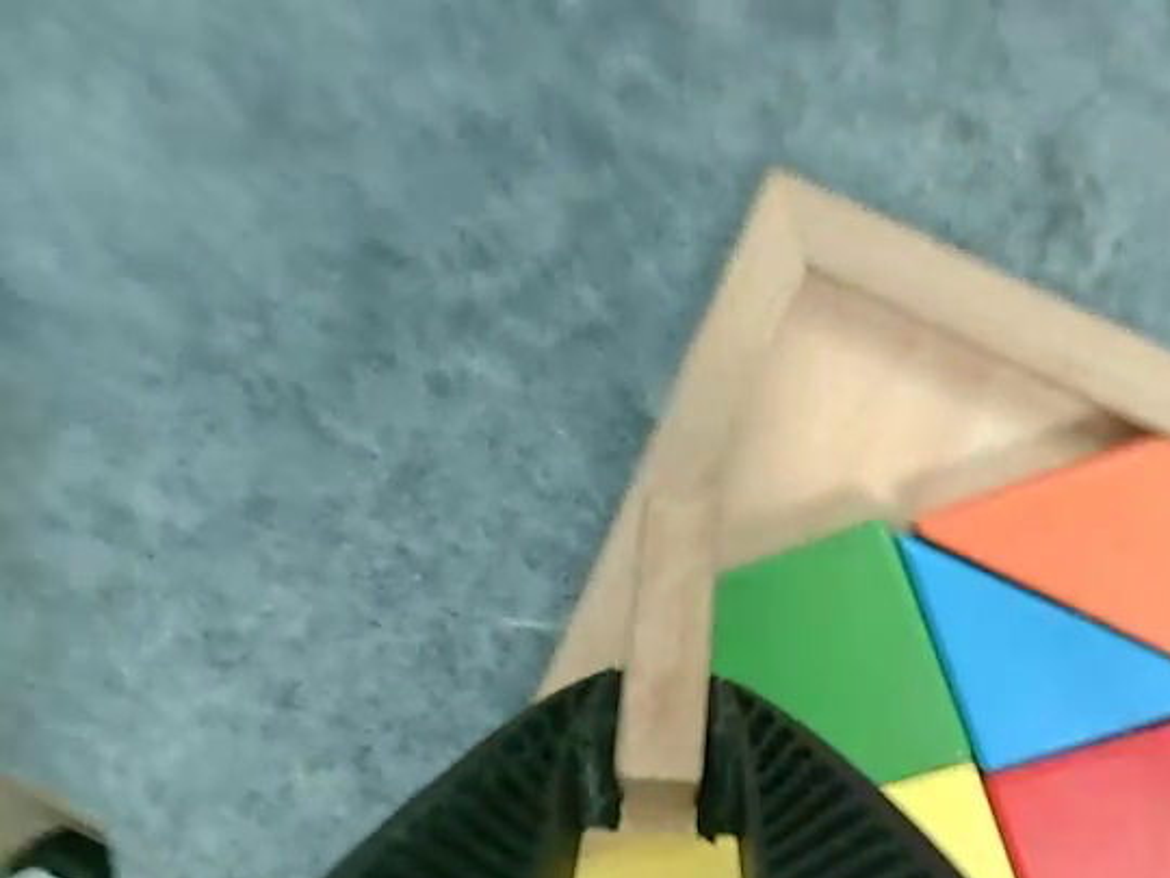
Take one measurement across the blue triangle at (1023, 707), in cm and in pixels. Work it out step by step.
True span ~ 2.4 cm
Edges: (995, 769), (1069, 610)
Span in pixels = sqrt((1069 - 995)**2 + (769 - 610)**2) = 175 px
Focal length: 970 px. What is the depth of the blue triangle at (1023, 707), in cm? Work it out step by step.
Distance from the camera = focal length * true span / span in pixels = 970 * 2.4 / 175 = 13.3 cm
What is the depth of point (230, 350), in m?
0.16
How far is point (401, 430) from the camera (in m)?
0.16
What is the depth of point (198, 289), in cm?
16.0
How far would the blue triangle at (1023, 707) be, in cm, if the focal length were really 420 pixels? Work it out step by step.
Distance from the camera = focal length * true span / span in pixels = 420 * 2.4 / 175 = 5.8 cm
